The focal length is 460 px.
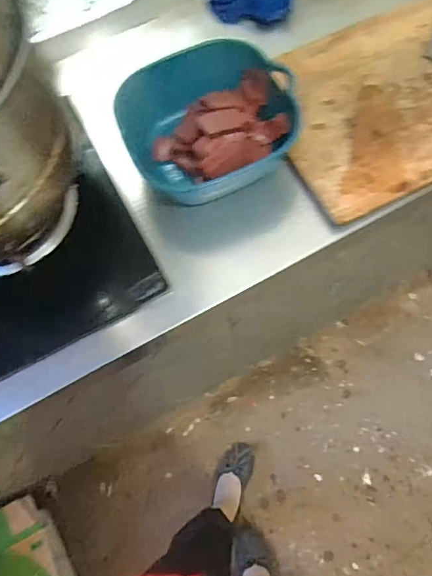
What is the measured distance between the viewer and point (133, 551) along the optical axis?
49.04 inches

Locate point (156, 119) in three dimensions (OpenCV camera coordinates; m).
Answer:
(-0.092, -0.263, 0.706)

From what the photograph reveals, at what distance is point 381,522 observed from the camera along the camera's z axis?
46.51 inches

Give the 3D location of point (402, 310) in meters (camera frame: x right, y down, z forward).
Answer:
(0.572, 0.068, 1.391)

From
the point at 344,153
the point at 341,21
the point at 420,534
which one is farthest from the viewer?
the point at 420,534

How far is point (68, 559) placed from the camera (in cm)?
119.9

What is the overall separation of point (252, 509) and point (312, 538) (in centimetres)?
17.0

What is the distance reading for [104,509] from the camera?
126.3 cm

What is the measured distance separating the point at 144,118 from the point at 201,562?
0.73 metres

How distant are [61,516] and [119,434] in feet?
0.80

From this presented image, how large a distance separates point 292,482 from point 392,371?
42.2 cm

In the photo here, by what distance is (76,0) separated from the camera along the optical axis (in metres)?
0.84

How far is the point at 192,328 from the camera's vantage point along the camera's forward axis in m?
1.34

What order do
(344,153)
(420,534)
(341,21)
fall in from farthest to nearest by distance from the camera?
(420,534), (341,21), (344,153)

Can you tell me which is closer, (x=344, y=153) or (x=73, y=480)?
(x=344, y=153)

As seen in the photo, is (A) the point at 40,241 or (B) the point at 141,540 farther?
(B) the point at 141,540

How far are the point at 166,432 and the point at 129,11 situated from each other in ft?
3.48

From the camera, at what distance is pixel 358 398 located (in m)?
1.31

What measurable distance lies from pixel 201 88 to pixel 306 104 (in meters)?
0.17

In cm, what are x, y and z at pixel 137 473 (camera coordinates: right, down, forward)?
(-21.9, 52.0, 129.9)

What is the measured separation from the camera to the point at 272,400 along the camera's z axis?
1328 millimetres

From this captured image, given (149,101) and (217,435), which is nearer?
(149,101)

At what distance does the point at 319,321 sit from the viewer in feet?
4.44
